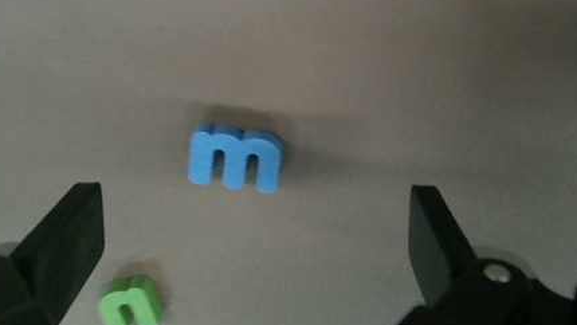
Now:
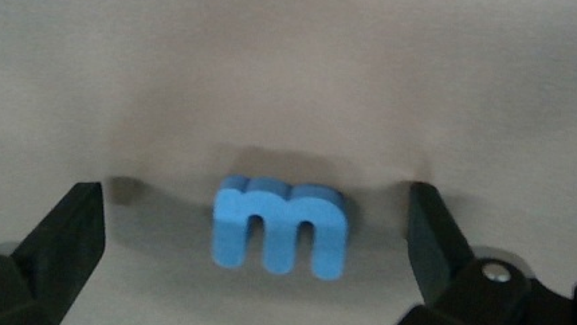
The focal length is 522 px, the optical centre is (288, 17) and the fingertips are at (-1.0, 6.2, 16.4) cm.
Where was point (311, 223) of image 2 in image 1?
[257, 156]
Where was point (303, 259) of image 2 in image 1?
[251, 180]
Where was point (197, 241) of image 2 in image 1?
[177, 167]
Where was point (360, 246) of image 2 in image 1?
[289, 170]
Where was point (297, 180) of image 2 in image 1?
[248, 127]
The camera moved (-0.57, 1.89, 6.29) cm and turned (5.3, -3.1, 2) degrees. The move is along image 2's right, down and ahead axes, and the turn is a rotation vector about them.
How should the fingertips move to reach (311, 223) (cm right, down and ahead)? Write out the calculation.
Match in image 1: (257, 156)
Lens distortion: small
With the camera's turn undone = (257, 156) rotated by (-5.3, 3.1, -2) degrees = (291, 209)
Parallax in x = 291 - 311 = -20 px
Pixels from centre = 291 - 288 = 3 px
Depth = (focal length * move right - pixels from centre * move ahead) / parallax = (522 * (-0.57) - 3 * 6.29) / (-20) = (-297.54 - 18.87) / (-20) = -316.41 / (-20) = 15.8 cm
Right of the camera = (x - centre x) * depth / focal length = (311 - 288) * 15.8 / 522 = 0.7 cm
Down from the camera = (y - centre y) * depth / focal length = (223 - 17) * 15.8 / 522 = 6.2 cm
From the fingertips = (right, down, depth) - fingertips = (0.7, 6.2, 15.8) - (-1.0, 6.2, 16.4) = (1.7, 0.0, -0.6) cm
Between the fingers? yes
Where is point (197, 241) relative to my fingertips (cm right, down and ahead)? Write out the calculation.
Match in image 1: (177, 167)
Lens distortion: small
With the camera's turn undone = (177, 167) rotated by (-5.3, 3.1, -2) degrees = (209, 222)
Parallax in y = 222 - 241 = -19 px
Pixels from centre = 222 - 17 = 205 px
Depth = (focal length * move down - pixels from centre * move ahead) / parallax = (522 * 1.89 - 205 * 6.29) / (-19) = (986.58 - 1289.45) / (-19) = -302.87 / (-19) = 15.9 cm
Right of the camera = (x - centre x) * depth / focal length = (197 - 288) * 15.9 / 522 = -2.8 cm
Down from the camera = (y - centre y) * depth / focal length = (241 - 17) * 15.9 / 522 = 6.8 cm
From the fingertips = (right, down, depth) - fingertips = (-2.8, 6.8, 15.9) - (-1.0, 6.2, 16.4) = (-1.8, 0.6, -0.5) cm
Between the fingers? yes
